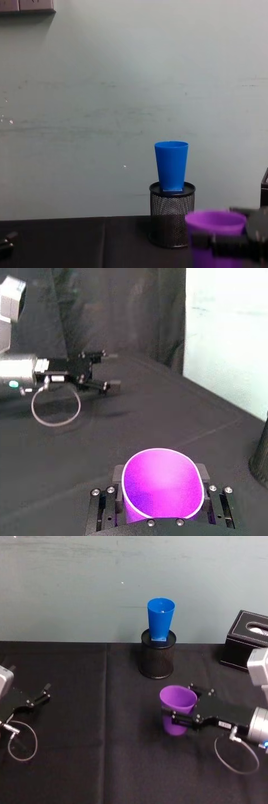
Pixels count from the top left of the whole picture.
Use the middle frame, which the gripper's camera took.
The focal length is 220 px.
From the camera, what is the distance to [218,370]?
2.916ft

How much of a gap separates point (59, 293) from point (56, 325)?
0.10 meters

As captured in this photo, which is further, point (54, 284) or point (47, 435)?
point (54, 284)

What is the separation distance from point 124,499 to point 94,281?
2.634ft

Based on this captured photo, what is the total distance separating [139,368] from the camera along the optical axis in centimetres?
71.6

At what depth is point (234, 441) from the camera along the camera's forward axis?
38.8 cm

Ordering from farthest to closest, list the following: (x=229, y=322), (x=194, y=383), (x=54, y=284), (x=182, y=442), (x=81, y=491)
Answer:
(x=229, y=322) → (x=54, y=284) → (x=194, y=383) → (x=182, y=442) → (x=81, y=491)

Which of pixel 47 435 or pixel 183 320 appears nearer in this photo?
pixel 47 435

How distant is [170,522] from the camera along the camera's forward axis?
0.10 meters

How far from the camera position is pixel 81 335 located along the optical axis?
0.84 m

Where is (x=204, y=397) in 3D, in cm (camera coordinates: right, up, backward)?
(17.4, 1.2, -53.8)

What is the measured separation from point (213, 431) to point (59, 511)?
0.29m

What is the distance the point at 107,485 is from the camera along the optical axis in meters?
0.32

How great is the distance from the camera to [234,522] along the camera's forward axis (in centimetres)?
11.9

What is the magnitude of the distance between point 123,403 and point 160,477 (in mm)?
360

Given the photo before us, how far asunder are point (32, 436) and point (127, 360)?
451 millimetres

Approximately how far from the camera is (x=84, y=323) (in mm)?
821

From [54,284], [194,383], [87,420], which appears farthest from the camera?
[54,284]

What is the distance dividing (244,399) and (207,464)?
55.7 cm

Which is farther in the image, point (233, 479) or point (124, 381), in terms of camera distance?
point (124, 381)

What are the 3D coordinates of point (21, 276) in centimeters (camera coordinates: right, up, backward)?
(-33.9, 37.7, -67.1)

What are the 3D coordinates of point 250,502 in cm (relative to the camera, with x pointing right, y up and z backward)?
(15.4, -13.3, -28.2)

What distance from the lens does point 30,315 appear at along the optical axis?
28.30 inches
